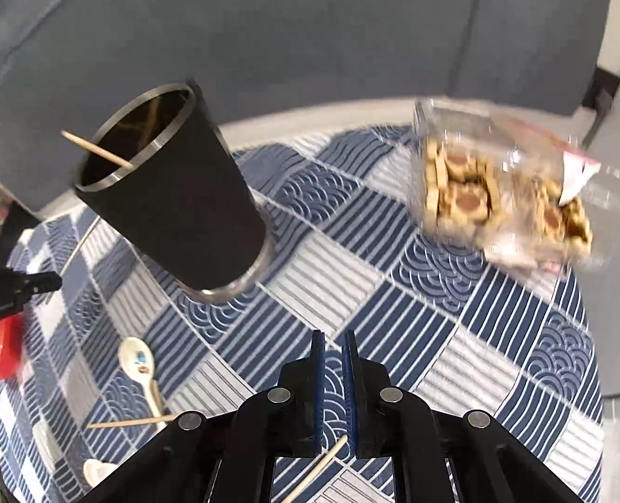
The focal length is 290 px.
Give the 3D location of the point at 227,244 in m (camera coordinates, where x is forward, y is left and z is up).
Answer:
(0.215, 0.064, 0.005)

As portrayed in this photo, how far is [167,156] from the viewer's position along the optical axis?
0.446 ft

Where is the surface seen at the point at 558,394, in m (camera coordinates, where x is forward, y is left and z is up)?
(0.154, -0.213, -0.122)

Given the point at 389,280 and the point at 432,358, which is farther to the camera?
the point at 389,280

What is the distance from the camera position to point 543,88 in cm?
26.4

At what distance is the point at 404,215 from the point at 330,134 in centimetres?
14.6

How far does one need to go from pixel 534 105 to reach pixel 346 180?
33.7 centimetres

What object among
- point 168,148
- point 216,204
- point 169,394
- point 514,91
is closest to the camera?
point 168,148

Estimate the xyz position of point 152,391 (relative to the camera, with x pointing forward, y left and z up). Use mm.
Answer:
(218, 151, -128)

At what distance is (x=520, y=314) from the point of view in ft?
0.648

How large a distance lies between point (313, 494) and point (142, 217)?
0.759ft

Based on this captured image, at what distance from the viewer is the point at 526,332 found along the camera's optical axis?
7.44 inches

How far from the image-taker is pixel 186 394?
21.9 centimetres

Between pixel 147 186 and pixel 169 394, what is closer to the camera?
pixel 147 186

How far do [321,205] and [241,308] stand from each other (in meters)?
0.125

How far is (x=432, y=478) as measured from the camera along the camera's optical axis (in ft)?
0.127

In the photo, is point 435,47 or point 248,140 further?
point 248,140

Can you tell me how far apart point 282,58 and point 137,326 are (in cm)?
34.1

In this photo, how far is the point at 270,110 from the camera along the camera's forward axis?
356mm

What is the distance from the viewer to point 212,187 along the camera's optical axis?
0.177 metres

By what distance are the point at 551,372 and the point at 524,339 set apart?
0.043m

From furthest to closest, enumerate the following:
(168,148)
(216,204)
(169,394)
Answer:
(169,394)
(216,204)
(168,148)

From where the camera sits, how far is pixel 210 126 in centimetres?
16.2
